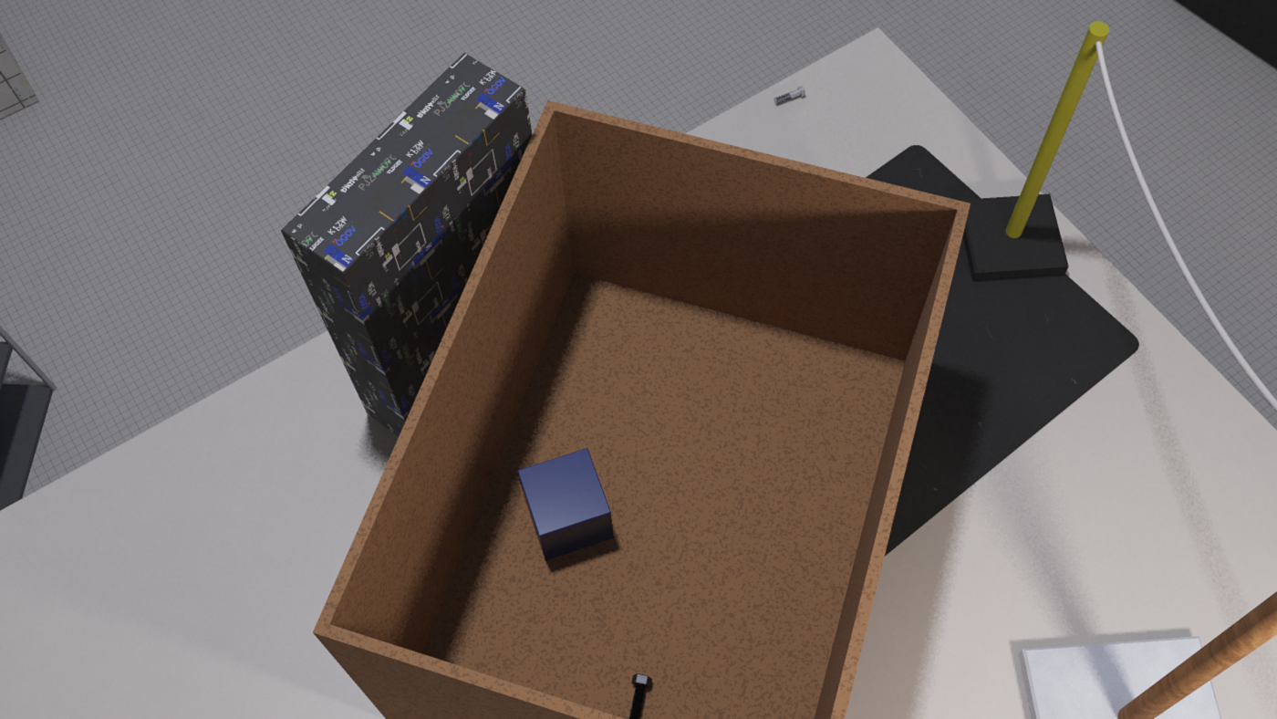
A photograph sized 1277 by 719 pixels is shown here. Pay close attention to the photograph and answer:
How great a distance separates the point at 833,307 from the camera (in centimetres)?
102.8

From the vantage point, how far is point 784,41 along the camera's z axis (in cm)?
225.2

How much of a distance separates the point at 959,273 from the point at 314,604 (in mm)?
587

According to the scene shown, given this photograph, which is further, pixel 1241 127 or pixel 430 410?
pixel 1241 127

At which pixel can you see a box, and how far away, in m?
[410, 230], 0.845 m

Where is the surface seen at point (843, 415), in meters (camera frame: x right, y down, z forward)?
(0.163, 0.045, 1.044)

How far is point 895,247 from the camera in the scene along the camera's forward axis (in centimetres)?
93.3

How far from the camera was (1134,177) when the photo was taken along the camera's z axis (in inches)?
82.93

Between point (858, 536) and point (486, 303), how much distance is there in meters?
0.34

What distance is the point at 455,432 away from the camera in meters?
0.89

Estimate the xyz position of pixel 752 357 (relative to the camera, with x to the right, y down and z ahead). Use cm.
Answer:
(9.3, -0.2, 107.0)

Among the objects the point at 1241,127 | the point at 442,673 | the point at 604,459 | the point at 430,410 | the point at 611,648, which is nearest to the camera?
the point at 442,673

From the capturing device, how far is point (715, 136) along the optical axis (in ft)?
3.87

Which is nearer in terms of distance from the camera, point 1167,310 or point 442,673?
point 442,673

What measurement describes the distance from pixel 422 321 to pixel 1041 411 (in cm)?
49.3

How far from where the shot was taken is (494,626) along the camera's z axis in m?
0.97

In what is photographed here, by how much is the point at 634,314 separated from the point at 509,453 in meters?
0.16

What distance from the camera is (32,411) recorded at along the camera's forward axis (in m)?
1.94
